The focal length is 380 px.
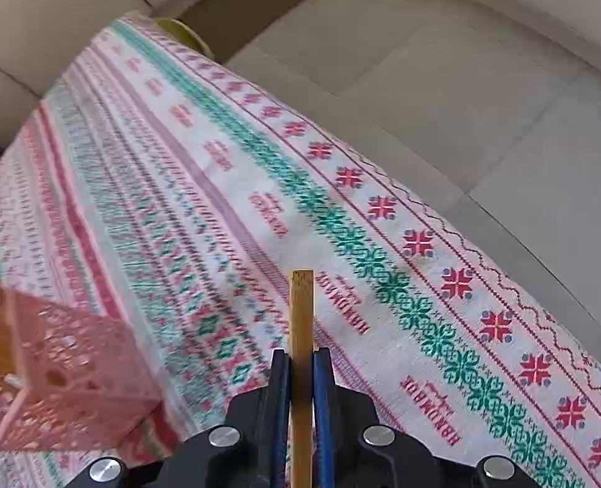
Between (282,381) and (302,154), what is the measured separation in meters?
0.156

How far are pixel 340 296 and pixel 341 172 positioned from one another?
0.230 feet

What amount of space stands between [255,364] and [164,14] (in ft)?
3.619

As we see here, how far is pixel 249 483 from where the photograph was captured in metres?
0.065

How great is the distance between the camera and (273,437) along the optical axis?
0.077m

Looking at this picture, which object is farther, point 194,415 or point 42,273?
point 42,273

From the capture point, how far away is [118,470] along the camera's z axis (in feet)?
0.199

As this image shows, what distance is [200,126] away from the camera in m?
0.277

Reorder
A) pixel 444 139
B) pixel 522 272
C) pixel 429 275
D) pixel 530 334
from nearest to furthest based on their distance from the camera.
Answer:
pixel 530 334 < pixel 429 275 < pixel 522 272 < pixel 444 139

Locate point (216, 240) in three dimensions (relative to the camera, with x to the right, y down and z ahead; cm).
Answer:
(-5.1, -0.3, 23.0)

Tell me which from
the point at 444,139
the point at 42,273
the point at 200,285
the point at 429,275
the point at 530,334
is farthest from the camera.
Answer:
the point at 444,139

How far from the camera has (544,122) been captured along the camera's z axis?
1.592 ft

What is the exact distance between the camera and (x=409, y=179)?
1.774 ft

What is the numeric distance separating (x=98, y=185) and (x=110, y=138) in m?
0.051

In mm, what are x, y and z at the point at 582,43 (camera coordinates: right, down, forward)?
(471, -348, 450)

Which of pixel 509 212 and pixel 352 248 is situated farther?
pixel 509 212

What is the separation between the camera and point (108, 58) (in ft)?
1.278

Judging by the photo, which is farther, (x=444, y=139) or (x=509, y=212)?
(x=444, y=139)

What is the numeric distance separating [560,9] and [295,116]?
0.541 metres

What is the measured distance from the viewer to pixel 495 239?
18.34 inches

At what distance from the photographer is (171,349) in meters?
0.217

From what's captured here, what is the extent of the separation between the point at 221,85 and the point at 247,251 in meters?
0.154

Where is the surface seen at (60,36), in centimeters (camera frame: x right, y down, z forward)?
(-63.5, -56.8, 76.8)
